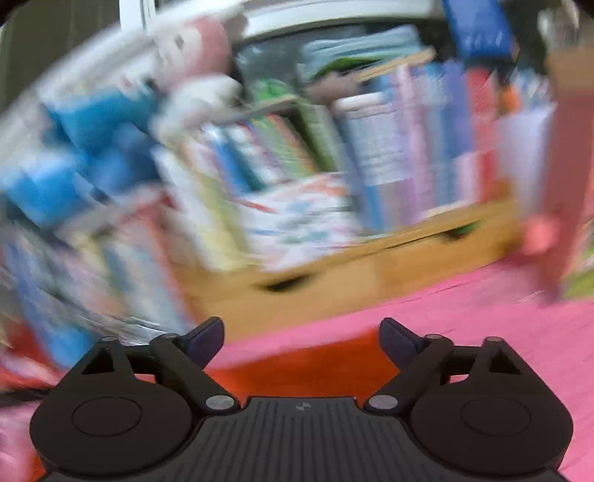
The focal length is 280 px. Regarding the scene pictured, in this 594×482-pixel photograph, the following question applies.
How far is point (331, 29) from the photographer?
1.046ft

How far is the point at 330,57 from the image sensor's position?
309 millimetres

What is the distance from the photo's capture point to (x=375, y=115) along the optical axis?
301 mm

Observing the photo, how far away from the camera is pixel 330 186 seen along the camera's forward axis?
322mm

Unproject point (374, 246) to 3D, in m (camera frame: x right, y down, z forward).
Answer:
(0.085, -0.012, 0.325)

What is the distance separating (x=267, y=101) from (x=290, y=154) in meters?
0.079

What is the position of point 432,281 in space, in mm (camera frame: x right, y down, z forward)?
(168, 33, 333)

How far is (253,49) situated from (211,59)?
0.100 m

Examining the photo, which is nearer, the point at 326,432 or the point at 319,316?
the point at 326,432

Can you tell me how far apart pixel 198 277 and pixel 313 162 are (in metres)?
0.202

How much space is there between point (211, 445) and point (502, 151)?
17.62 inches

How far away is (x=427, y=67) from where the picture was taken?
0.980ft

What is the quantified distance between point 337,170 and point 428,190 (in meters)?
0.138

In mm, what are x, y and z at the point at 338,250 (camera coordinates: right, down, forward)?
(42, -7, 326)

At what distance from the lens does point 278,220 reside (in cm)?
31.6

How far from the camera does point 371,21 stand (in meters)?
0.314

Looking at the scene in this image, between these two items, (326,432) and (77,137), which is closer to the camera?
(326,432)

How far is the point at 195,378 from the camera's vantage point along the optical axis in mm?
65

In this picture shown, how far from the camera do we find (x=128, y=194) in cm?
31.7

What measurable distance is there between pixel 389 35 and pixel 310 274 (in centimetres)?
38.5
